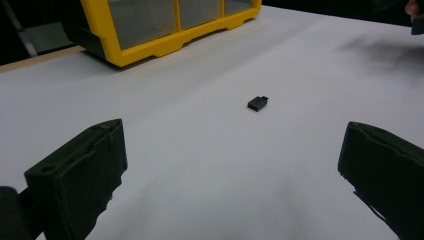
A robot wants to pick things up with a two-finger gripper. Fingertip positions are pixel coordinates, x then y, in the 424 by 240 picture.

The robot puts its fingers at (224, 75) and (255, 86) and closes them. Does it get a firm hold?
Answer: No

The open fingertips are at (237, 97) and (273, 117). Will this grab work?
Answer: Yes

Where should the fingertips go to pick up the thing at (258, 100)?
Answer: [[245, 98], [271, 110]]

